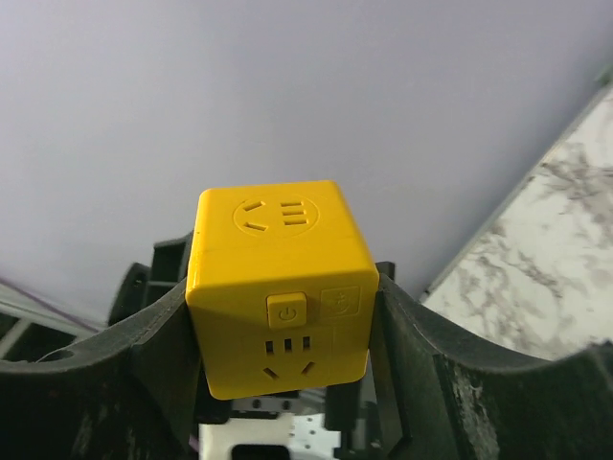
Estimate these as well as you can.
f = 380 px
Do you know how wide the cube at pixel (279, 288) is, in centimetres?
~6 centimetres

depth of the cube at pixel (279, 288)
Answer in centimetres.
~12 centimetres

